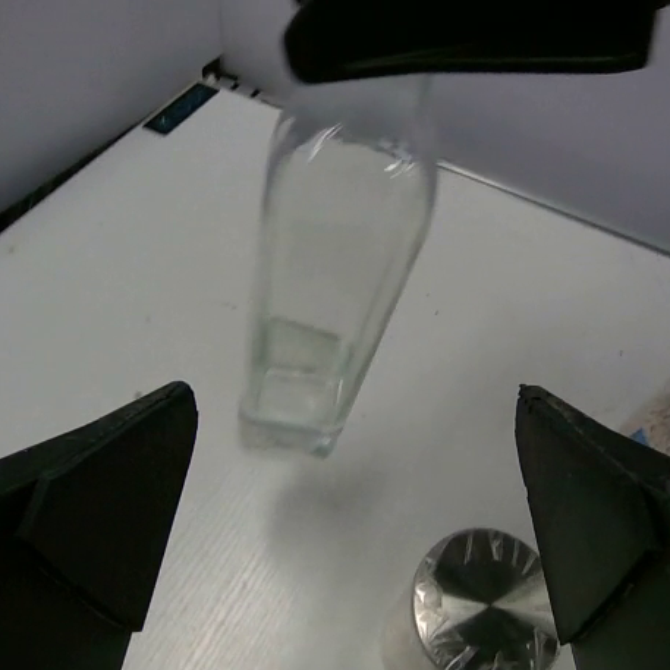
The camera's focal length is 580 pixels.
**The silver-lidded jar seen at x=487, y=620, relative to the gripper: left side or right side?**
Right

